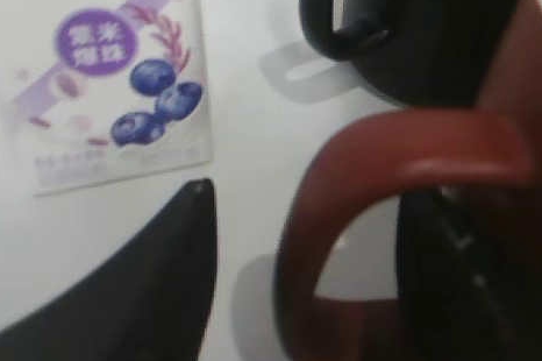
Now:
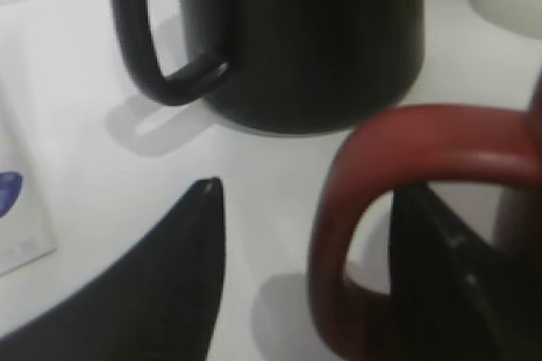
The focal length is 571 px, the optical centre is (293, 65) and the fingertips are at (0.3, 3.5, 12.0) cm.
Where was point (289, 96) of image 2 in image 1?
[437, 74]
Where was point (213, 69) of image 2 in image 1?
[375, 33]
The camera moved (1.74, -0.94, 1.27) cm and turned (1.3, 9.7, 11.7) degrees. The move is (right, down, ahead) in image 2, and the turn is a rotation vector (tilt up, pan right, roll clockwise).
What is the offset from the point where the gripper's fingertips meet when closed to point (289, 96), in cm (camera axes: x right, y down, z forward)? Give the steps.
Match in image 1: (437, 74)
Lens distortion: small
Corrected for the turn = (437, 74) rotated by (-1.3, -9.7, -11.7) degrees = (338, 68)
Parallax in x = 338 - 289 = 49 px
Pixels from centre = 338 - 293 = 45 px
Depth = (focal length * move right - pixels from centre * move ahead) / parallax = (571 * 1.74 - 45 * 1.27) / 49 = (993.54 - 57.15) / 49 = 936.39 / 49 = 19.1 cm
Right of the camera = (x - centre x) * depth / focal length = (289 - 293) * 19.1 / 571 = -0.1 cm
Down from the camera = (y - centre y) * depth / focal length = (96 - 65) * 19.1 / 571 = 1.0 cm
From the fingertips = (right, down, depth) - fingertips = (-0.1, 1.0, 19.1) - (0.3, 3.5, 12.0) = (-0.4, -2.5, 7.1) cm
Is that point where the fingertips would close? no
